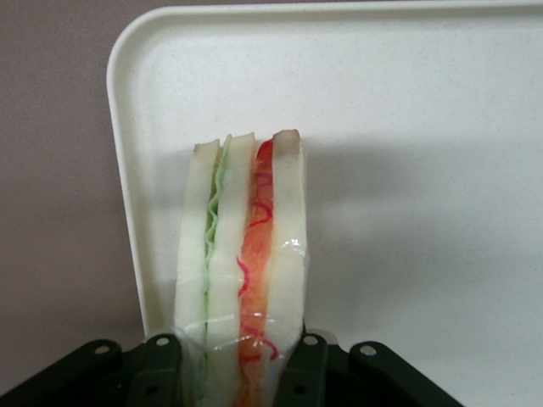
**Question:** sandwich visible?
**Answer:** yep

